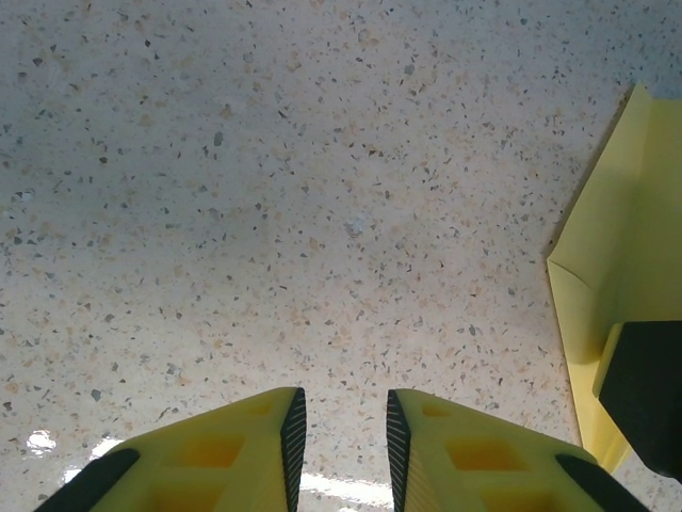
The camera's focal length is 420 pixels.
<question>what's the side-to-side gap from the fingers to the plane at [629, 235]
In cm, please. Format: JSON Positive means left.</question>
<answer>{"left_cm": -14}</answer>
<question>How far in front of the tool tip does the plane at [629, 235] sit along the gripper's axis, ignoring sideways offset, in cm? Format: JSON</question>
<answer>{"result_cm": 13}</answer>
